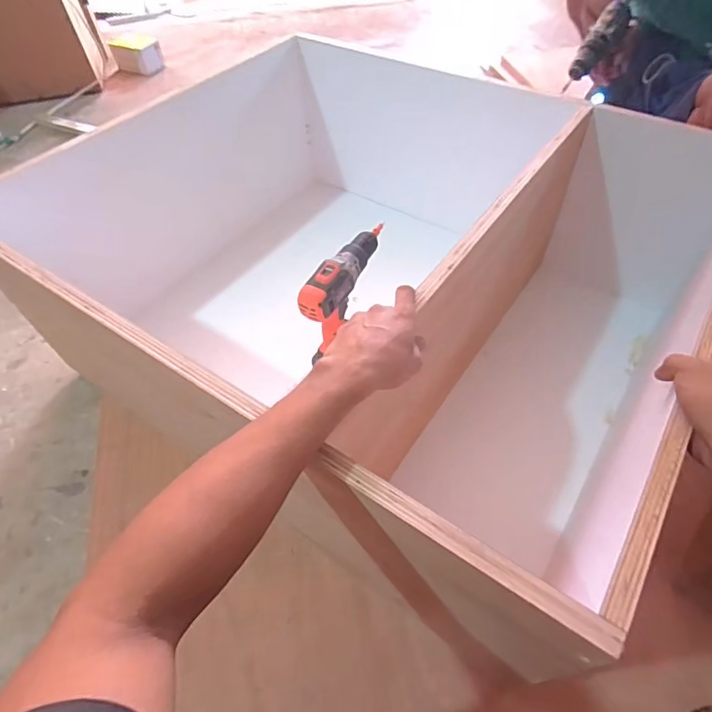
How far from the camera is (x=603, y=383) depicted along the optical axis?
0.85m

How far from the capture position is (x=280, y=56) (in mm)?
1043

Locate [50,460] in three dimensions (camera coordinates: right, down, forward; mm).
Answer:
(-526, 182, 832)

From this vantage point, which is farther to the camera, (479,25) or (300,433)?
(479,25)

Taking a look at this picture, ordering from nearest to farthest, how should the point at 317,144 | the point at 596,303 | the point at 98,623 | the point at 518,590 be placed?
the point at 98,623 < the point at 518,590 < the point at 596,303 < the point at 317,144

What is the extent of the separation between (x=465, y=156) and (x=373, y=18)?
1428 mm

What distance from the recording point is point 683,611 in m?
0.61

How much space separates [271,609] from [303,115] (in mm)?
1054

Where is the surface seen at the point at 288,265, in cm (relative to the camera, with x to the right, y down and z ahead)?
(-16.2, -22.1, 115.7)

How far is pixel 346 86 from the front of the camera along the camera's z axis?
1.10 meters

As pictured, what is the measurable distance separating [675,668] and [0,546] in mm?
972

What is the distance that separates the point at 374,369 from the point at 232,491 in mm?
157

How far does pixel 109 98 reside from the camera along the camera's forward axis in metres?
1.72

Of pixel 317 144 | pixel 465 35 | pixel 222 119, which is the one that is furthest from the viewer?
pixel 465 35

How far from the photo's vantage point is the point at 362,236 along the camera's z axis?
2.561 feet

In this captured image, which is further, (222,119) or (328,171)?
(328,171)

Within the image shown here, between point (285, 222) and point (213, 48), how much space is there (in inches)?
47.92

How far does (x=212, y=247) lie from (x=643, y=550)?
1.07 m

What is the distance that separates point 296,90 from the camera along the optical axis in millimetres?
1101

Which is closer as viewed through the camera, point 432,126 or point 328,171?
point 432,126

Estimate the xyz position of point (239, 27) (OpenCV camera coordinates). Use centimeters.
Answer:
(-48.9, -139.6, 204.1)

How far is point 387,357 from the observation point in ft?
1.37

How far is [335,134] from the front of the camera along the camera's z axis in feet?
3.85
